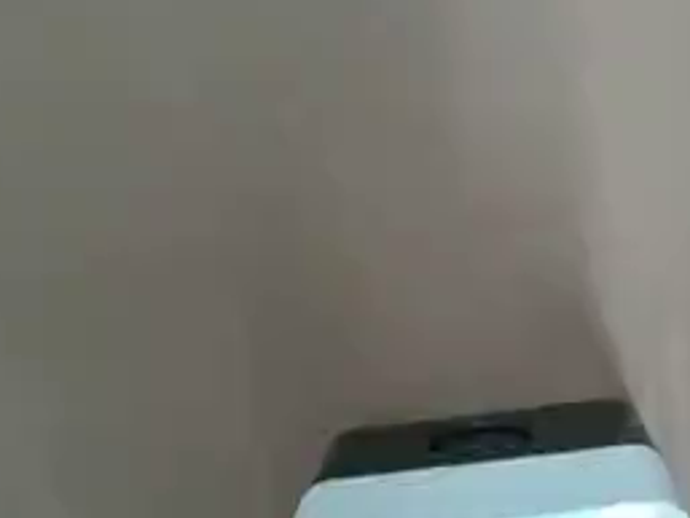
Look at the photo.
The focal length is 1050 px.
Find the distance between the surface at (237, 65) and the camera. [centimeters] approximately 22.8 cm
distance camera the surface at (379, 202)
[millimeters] approximately 228 mm
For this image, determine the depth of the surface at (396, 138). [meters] approximately 0.225 m
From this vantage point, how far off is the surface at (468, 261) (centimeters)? approximately 22.7 cm
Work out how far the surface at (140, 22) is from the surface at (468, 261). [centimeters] approximately 8.2 cm
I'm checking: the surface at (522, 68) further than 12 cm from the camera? yes
